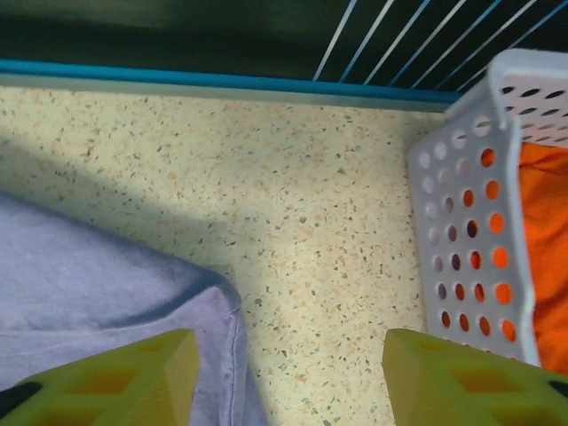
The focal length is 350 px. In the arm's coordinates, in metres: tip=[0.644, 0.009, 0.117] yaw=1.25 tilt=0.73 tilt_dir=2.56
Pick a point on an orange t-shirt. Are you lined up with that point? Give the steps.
Orange t-shirt: pixel (550, 240)
Spot straight below the gripper: (249, 324)
Offset right in the image ≈ 0.162 m
Offset up in the image ≈ 0.043 m
Image right, in the arm's axes = (cos(yaw), sin(yaw)) = (cos(1.25), sin(1.25)) = (0.315, 0.949)
Image up, in the arm's axes = (-sin(yaw), cos(yaw)) = (-0.949, 0.315)
Move = offset right × image right + offset up × image up = 0.162 × (0.315, 0.949) + 0.043 × (-0.949, 0.315) = (0.010, 0.167) m
Target = tip + move = (0.644, 0.009) + (0.010, 0.167) = (0.654, 0.176) m
Length of the move = √(0.010² + 0.167²) = 0.167 m
Lined up (within 0.02 m)? 0.167 ≥ 0.02, so no
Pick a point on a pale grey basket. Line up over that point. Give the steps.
Pale grey basket: pixel (461, 204)
Spot straight below the gripper: (249, 324)
Offset right in the image ≈ 0.097 m
Offset up in the image ≈ 0.057 m
Image right, in the arm's axes = (cos(yaw), sin(yaw)) = (cos(1.25), sin(1.25)) = (0.315, 0.949)
Image up, in the arm's axes = (-sin(yaw), cos(yaw)) = (-0.949, 0.315)
Move = offset right × image right + offset up × image up = 0.097 × (0.315, 0.949) + 0.057 × (-0.949, 0.315) = (-0.024, 0.110) m
Target = tip + move = (0.644, 0.009) + (-0.024, 0.110) = (0.620, 0.119) m
Length of the move = √((-0.024)² + 0.110²) = 0.113 m
Already lined up (within 0.02 m)? 0.113 ≥ 0.02, so no
